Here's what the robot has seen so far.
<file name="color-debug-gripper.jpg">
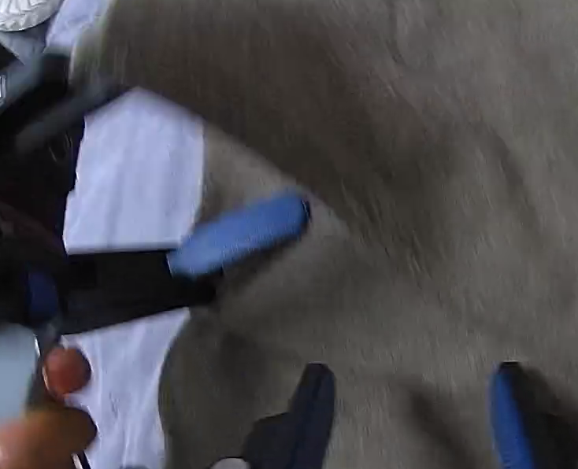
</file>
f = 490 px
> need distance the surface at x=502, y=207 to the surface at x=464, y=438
6.7 cm.
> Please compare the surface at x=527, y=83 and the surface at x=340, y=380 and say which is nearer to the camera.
The surface at x=527, y=83.
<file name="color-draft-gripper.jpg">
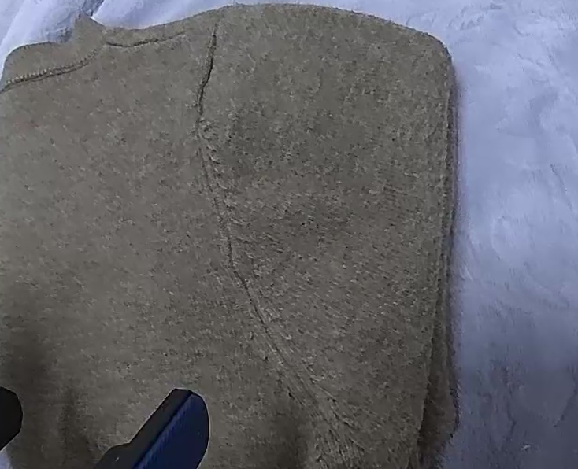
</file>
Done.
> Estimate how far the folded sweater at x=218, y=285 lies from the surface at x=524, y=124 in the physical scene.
13.4 cm.
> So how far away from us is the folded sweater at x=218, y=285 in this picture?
17.5 cm.
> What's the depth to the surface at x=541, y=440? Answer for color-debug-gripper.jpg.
7.8 cm.
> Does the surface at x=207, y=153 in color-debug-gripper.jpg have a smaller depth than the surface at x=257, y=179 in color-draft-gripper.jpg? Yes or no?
No.
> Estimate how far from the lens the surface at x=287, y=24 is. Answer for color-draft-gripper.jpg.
18.4 cm.
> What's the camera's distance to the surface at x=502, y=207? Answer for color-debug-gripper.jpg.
12.2 cm.
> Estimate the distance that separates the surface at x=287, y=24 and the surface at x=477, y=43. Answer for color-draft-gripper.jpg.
8.0 cm.
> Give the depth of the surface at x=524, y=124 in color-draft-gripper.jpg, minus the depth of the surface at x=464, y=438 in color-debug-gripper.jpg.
5.0 cm.
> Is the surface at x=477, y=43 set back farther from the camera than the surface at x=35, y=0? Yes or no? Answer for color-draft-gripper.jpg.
No.
